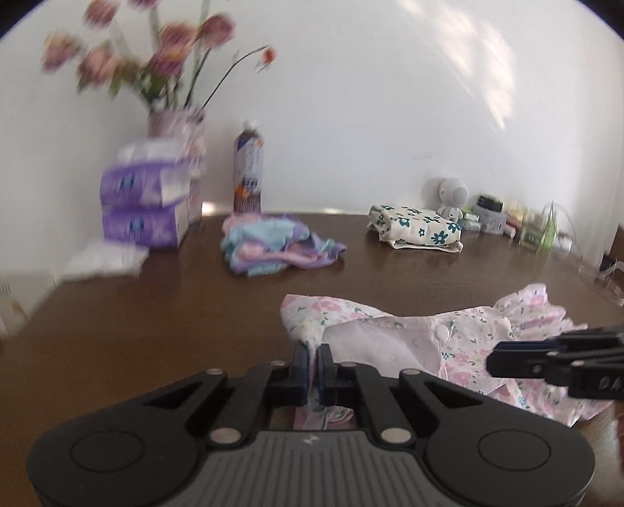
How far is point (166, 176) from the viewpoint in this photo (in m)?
0.37

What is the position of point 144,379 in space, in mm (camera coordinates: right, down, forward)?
(-141, 82, 206)

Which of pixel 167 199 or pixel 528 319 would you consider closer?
pixel 528 319

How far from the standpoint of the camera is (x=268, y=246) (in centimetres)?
40.1

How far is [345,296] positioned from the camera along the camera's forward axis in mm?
351

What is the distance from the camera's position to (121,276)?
13.73 inches

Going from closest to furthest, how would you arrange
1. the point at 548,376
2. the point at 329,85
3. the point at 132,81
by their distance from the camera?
1. the point at 548,376
2. the point at 132,81
3. the point at 329,85

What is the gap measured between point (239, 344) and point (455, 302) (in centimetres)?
28.2

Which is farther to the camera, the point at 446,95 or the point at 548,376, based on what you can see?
the point at 446,95

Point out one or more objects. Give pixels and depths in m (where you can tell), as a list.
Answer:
- pink floral garment (410,343)
- white figurine (452,195): 0.671 m
- dark wooden table (156,312): 0.289 m
- bottle (249,172): 0.562 m

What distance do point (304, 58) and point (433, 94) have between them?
0.34 meters

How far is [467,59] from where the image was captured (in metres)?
0.54

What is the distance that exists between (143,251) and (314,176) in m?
0.43

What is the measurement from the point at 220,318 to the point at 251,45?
59.5cm

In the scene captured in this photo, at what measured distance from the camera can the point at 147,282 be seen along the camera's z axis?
34.1 cm

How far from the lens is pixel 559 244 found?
2.418 ft

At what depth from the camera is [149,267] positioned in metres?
0.38

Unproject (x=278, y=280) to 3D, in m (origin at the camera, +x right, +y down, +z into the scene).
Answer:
(-0.044, -0.002, 0.376)
